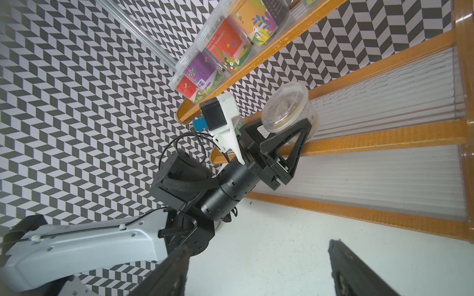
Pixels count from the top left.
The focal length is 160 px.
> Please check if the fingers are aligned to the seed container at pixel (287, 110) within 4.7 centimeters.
no
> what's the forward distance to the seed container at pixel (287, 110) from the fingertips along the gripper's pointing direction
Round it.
18 centimeters
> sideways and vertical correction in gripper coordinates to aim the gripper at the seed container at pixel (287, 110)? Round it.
right: 5 centimeters, up: 3 centimeters
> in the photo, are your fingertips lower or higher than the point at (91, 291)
higher
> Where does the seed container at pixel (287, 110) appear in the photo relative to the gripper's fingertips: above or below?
above
